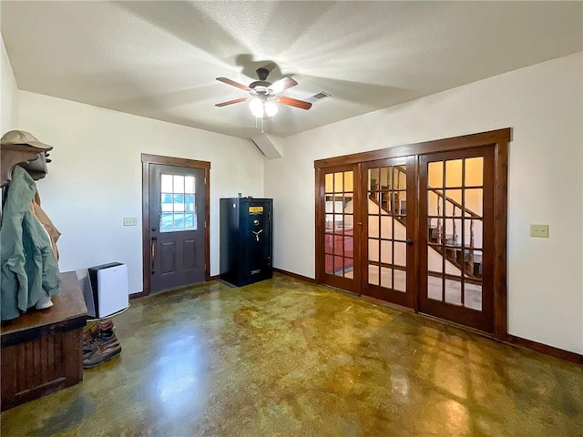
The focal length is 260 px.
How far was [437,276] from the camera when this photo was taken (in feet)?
10.4

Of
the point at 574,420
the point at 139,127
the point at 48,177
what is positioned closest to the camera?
the point at 574,420

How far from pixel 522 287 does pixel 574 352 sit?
62 centimetres

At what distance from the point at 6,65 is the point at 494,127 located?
4.62m

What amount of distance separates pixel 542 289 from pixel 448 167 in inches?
59.1

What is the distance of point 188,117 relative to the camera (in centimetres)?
395

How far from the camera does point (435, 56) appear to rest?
2.33 meters

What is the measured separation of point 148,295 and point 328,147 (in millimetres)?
3645

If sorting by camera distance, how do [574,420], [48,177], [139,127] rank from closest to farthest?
[574,420] < [48,177] < [139,127]

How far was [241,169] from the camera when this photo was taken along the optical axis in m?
5.15

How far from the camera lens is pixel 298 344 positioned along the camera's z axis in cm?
261

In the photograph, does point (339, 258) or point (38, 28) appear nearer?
point (38, 28)

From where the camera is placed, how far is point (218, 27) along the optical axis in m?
1.94

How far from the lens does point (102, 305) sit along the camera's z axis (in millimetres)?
3205

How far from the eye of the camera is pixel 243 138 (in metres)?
5.15

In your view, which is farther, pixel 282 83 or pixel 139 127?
pixel 139 127

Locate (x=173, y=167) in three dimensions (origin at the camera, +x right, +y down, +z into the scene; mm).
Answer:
(-1911, -819, 4246)

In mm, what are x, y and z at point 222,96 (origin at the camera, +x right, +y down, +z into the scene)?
(-831, -1480, 3166)

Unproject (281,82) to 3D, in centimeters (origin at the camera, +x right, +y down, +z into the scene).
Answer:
(-8, -120, 231)

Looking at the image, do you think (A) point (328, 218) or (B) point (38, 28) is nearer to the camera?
(B) point (38, 28)

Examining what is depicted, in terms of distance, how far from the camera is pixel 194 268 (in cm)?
454

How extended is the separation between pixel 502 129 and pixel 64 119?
5.03 meters

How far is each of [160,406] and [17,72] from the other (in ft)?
11.1
